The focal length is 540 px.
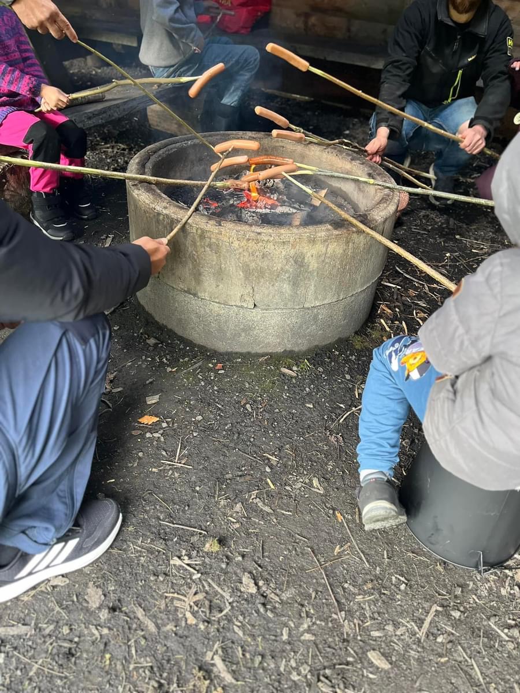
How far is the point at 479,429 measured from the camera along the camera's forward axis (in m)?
1.64

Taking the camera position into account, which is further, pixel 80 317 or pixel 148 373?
pixel 148 373

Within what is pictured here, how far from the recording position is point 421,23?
431cm

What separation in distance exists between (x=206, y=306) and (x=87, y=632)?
170 cm

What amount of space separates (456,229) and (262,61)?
4.05 metres

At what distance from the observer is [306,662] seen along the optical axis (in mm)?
1925

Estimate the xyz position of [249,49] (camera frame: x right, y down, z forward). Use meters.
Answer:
(-0.11, -3.05, 5.53)

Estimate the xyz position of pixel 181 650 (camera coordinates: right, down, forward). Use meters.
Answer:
(-0.28, 1.09, 1.93)

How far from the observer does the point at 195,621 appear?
6.62 feet

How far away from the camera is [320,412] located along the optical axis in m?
2.97

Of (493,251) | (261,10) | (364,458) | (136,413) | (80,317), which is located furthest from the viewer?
(261,10)

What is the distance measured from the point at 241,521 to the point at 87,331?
1097mm

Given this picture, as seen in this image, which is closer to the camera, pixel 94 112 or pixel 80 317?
pixel 80 317

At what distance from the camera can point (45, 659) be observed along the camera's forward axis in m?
1.87

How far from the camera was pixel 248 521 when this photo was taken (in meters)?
2.40

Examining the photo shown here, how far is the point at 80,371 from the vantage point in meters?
1.91

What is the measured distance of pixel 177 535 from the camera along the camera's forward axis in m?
2.31

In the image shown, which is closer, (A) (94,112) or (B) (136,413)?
(B) (136,413)

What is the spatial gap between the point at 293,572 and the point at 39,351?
4.38 ft

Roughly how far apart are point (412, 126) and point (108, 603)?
4.40 m

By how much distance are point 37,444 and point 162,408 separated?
1.12 metres

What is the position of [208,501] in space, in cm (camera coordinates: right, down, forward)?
(-23, 71, 247)

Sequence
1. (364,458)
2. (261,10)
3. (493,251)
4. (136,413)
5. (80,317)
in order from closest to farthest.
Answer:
(80,317)
(364,458)
(136,413)
(493,251)
(261,10)
